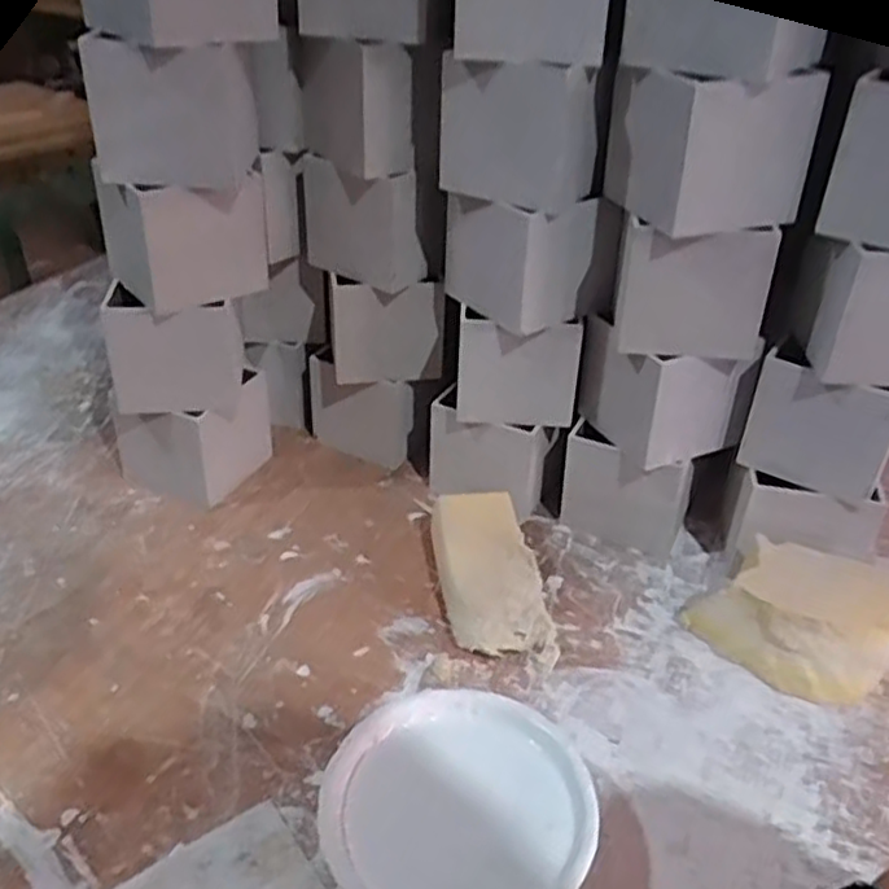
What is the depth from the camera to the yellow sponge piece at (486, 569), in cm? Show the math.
Opposite edges: (464, 493), (506, 654)
Physical size across the view ≈ 14.8 cm
Size in the image = √((506 - 464)² + (654 - 493)²) = 166 px
Focal length ≈ 840 px
Depth = focal length · physical size / size in the image = 840 · 14.8 / 166 = 74.9 cm
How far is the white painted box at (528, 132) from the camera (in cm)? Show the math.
Opposite edges: (523, 64), (523, 209)
Physical size across the view ≈ 12.1 cm
Size in the image = 209 - 64 = 145 px
Depth = focal length · physical size / size in the image = 840 · 12.1 / 145 = 70.1 cm
